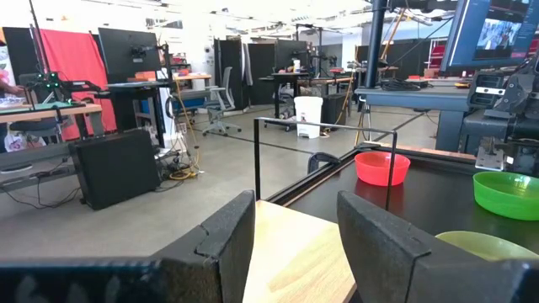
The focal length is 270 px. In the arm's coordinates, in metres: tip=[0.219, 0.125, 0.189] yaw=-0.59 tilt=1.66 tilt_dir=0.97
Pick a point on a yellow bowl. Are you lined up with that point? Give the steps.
Yellow bowl: at (487, 247)
Spot straight below the gripper: below the image
Error right in the image ≈ 0.253 m
Error up in the image ≈ 0.194 m
Image right, in the arm's axes = (cos(yaw), sin(yaw)) = (cos(-0.59), sin(-0.59)) = (0.831, -0.556)
Image up, in the arm's axes = (-sin(yaw), cos(yaw)) = (0.556, 0.831)
Move = error right · image right + error up · image up = 0.253 · (0.831, -0.556) + 0.194 · (0.556, 0.831) = (0.318, 0.021) m
Target = tip + move = (0.219, 0.125) + (0.318, 0.021) = (0.537, 0.146) m
Length of the move = √(0.318² + 0.021²) = 0.319 m
Lined up (within 0.02 m)? 0.319 ≥ 0.02, so no
